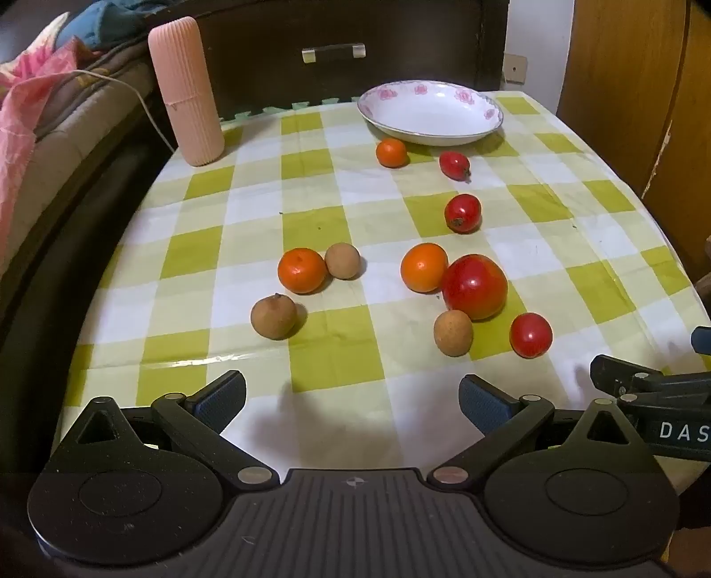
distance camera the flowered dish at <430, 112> About 393 mm
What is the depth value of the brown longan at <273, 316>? About 198 mm
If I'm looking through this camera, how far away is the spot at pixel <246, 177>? About 333 mm
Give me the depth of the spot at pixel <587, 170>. About 319 mm
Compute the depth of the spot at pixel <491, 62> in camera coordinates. About 402 mm
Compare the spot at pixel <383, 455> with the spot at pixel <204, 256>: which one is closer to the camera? The spot at pixel <383, 455>
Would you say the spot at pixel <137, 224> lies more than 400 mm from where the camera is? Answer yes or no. No
